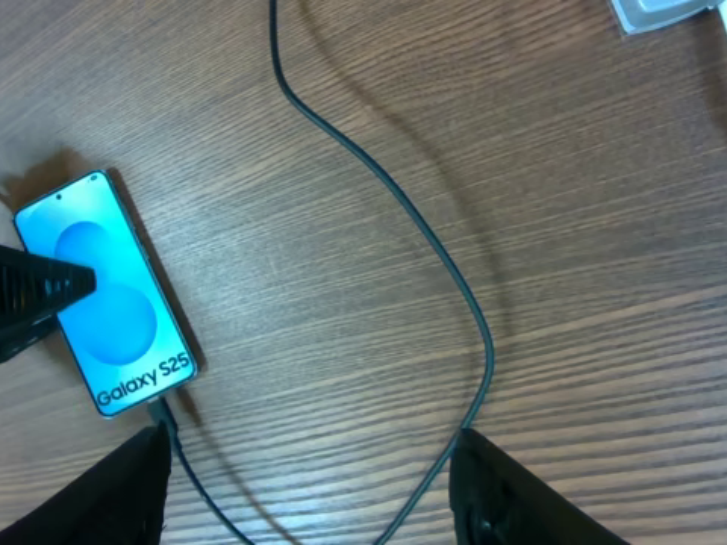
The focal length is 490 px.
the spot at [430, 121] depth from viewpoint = 0.246 m.
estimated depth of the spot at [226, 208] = 0.280 m.
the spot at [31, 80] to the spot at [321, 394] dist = 0.285 m.
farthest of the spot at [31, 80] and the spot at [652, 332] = The spot at [31, 80].
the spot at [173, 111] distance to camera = 0.282 m.
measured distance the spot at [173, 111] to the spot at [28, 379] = 0.228 m.
